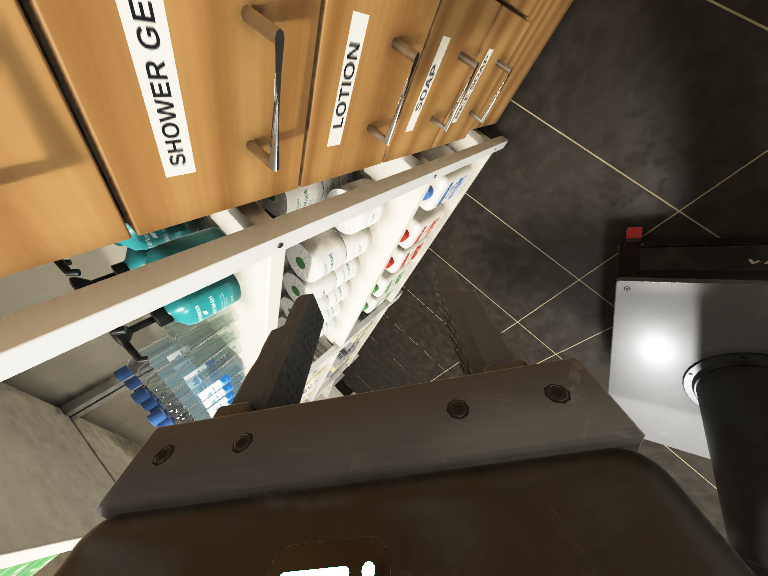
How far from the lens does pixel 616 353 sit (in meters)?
0.69

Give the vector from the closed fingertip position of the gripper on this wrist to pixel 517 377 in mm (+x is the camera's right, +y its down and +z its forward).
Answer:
(35, 16, -93)

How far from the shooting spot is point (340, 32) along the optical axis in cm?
23.5

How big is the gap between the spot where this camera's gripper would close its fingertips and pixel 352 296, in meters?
0.78

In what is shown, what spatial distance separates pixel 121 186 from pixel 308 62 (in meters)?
0.18

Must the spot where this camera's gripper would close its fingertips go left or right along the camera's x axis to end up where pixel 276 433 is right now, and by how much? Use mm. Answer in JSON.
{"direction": "left", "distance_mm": 21}

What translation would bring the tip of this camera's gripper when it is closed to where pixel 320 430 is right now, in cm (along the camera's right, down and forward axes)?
(-1.0, 2.8, -9.3)

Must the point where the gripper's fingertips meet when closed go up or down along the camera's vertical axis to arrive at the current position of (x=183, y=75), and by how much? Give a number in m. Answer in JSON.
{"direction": "up", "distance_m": 0.142}

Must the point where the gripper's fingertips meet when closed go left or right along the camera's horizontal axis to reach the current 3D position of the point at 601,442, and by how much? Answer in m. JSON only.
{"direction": "right", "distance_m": 0.043}

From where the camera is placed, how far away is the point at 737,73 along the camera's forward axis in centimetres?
56.8

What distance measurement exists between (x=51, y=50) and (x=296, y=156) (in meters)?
0.18

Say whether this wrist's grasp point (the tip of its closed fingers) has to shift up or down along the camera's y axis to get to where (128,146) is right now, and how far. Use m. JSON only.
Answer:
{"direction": "up", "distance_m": 0.098}

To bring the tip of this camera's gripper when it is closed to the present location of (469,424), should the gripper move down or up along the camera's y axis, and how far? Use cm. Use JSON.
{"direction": "down", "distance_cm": 2.4}

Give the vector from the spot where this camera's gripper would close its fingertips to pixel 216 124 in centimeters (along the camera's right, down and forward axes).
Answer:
(-12.5, -13.1, 5.6)

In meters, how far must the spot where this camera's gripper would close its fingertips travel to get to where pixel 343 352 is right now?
1.62

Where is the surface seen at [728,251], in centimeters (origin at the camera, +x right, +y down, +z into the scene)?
(77.0, -8.2, 60.5)

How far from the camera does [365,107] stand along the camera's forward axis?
32.3 cm

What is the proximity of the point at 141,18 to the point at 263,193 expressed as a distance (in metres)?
0.15

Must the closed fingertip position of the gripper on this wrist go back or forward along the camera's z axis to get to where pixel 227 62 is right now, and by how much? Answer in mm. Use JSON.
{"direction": "forward", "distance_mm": 34}

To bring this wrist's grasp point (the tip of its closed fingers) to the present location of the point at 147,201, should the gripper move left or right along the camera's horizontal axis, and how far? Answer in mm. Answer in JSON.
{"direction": "left", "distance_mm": 180}
